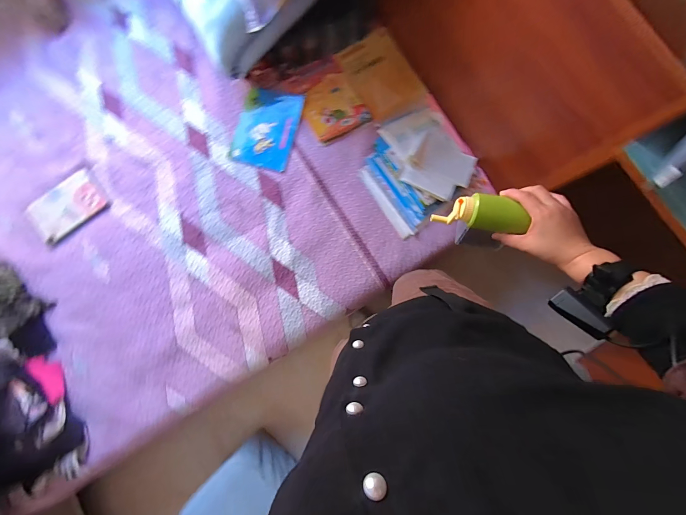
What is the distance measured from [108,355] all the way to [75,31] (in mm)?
1180

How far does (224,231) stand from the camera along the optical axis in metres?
1.029

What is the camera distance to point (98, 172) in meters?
1.045

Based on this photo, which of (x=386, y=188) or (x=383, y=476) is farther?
(x=386, y=188)

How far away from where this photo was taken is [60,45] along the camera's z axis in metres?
1.078

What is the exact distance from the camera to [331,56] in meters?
1.107

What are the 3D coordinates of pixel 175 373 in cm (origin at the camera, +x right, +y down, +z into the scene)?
(-56.3, 39.0, 99.9)

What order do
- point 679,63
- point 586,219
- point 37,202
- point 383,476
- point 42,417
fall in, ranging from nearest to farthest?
point 383,476, point 679,63, point 586,219, point 42,417, point 37,202

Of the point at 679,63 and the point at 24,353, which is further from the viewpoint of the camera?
the point at 24,353

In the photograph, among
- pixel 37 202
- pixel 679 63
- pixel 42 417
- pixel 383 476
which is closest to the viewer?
pixel 383 476

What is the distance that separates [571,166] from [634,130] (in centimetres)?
18.1

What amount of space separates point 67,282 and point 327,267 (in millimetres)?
885

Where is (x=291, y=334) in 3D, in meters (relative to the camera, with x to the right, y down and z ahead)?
(-0.174, 0.258, 1.000)

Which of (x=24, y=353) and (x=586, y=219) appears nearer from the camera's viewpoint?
(x=586, y=219)

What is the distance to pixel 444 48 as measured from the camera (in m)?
0.917

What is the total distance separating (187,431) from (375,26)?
1948 millimetres

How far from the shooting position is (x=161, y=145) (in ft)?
3.492

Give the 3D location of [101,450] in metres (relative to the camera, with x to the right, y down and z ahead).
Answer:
(-0.808, 0.645, 0.994)

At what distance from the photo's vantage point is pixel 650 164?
574 millimetres

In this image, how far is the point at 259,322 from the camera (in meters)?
1.007

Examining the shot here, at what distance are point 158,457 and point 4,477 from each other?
64.8 centimetres

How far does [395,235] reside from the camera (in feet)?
3.389

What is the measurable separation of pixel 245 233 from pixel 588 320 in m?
0.937
